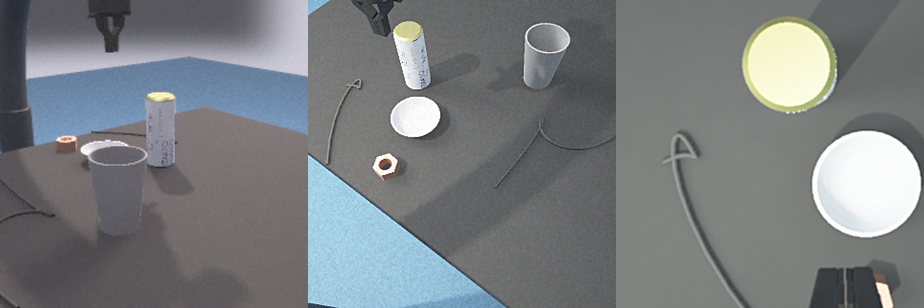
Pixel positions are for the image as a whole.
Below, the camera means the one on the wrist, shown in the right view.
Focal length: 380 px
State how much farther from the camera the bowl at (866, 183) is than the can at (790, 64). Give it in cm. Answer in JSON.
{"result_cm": 13.2}

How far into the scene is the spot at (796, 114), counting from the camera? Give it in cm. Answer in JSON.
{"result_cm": 35.0}

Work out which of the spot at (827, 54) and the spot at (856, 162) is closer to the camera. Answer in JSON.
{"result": "spot at (827, 54)"}

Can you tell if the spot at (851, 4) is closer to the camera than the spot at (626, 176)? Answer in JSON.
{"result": true}

